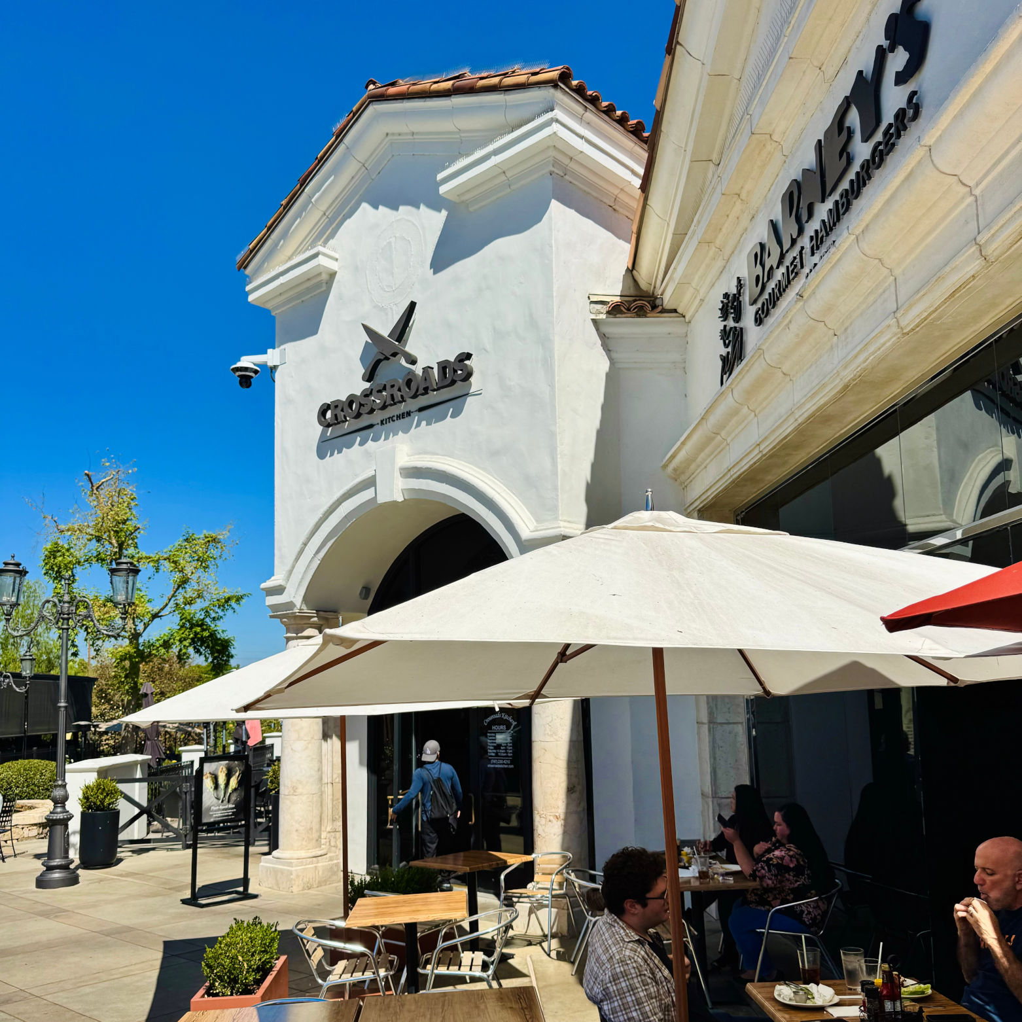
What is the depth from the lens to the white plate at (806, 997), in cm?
403.1
